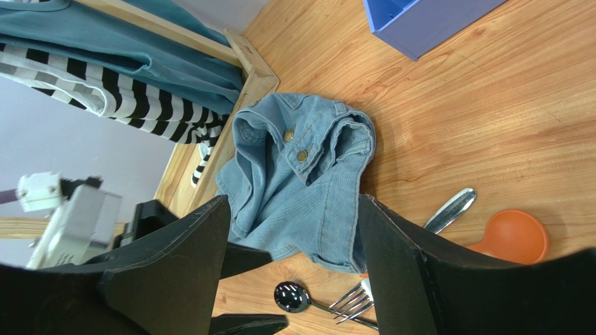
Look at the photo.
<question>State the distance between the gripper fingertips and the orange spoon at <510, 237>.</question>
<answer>0.175 metres.</answer>
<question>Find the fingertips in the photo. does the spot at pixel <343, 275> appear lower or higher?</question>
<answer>Lower.</answer>
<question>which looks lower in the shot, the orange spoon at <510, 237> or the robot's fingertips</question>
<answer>The orange spoon at <510, 237>.</answer>
